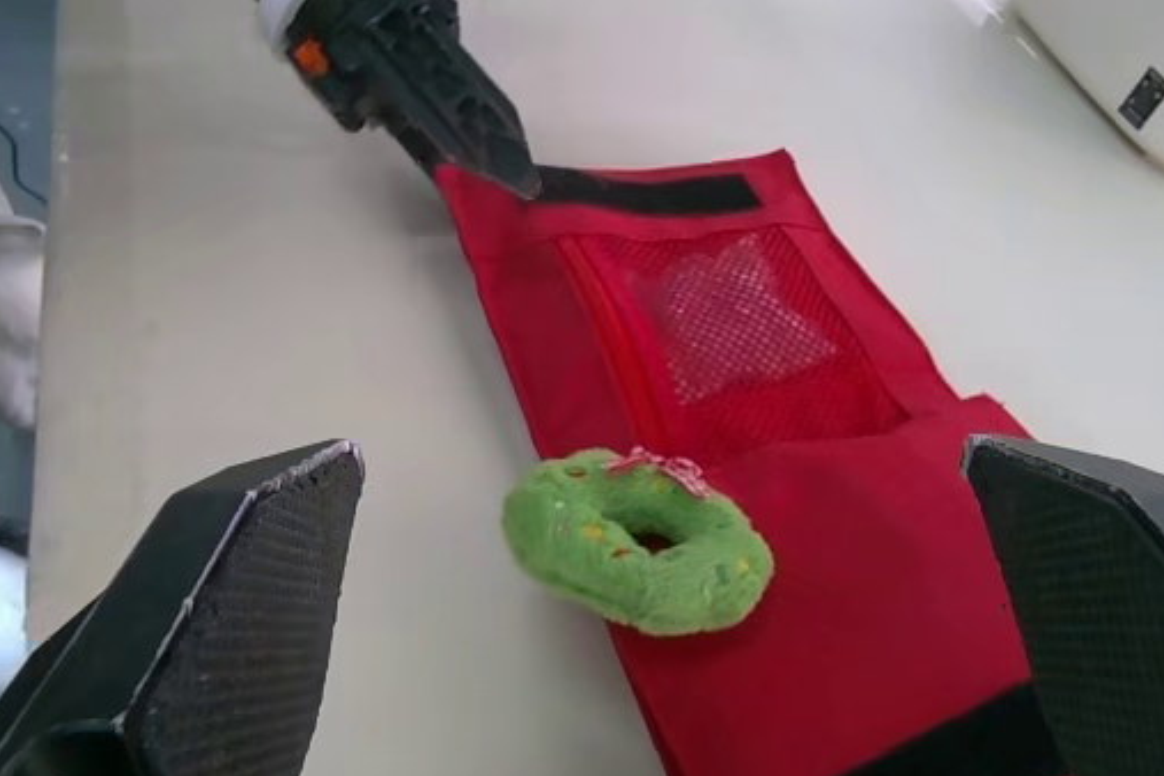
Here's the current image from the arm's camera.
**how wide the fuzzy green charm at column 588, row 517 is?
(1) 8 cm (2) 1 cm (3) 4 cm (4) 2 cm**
1

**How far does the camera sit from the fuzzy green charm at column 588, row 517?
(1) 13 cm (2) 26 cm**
2

